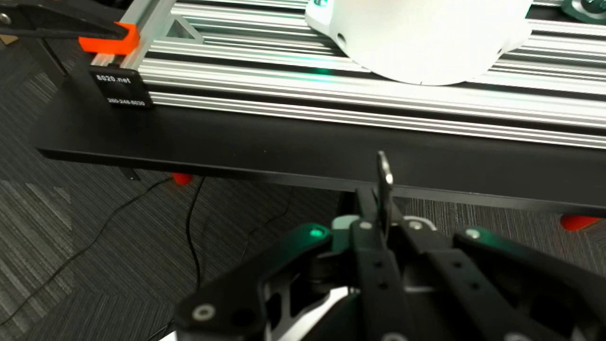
Pixel (x=229, y=260) or pixel (x=135, y=141): which one is nearer the camera?
Answer: Looks like pixel (x=135, y=141).
Length of the straight line joining pixel (x=135, y=141) and pixel (x=97, y=199)?
Answer: Roughly 116 centimeters.
Pixel (x=97, y=188) — depth?
Answer: The depth is 128 centimeters.
Which is nearer in depth, pixel (x=424, y=125) or pixel (x=89, y=215)?
Answer: Pixel (x=424, y=125) is nearer.
what is distance between pixel (x=89, y=215) and pixel (x=229, y=260)
Answer: About 54 centimeters apart.
Camera distance of pixel (x=97, y=199)?
Answer: The depth is 125 centimeters.
Let me know the depth of pixel (x=147, y=182).
Answer: Somewhere near 129 centimeters.
